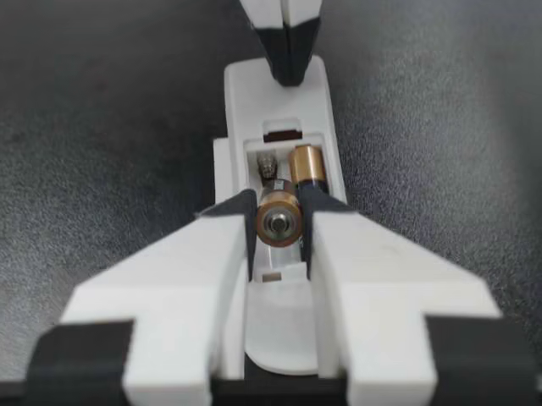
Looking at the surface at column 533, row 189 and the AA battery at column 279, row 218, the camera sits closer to the AA battery at column 279, row 218.
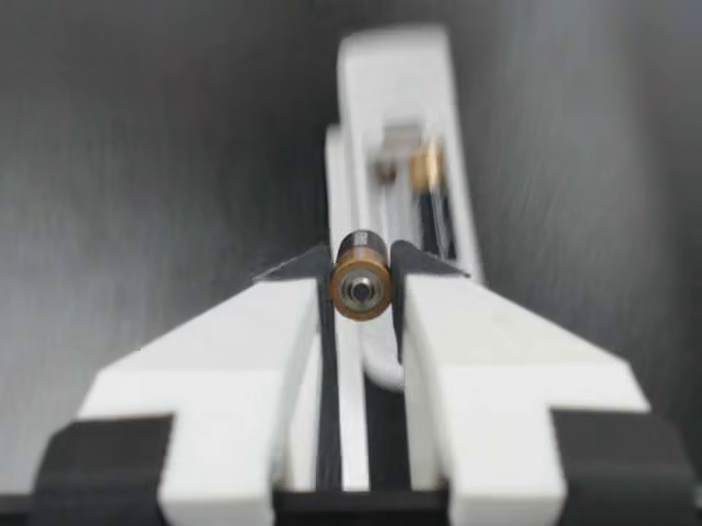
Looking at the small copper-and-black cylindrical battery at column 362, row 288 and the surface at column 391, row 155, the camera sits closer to the small copper-and-black cylindrical battery at column 362, row 288.
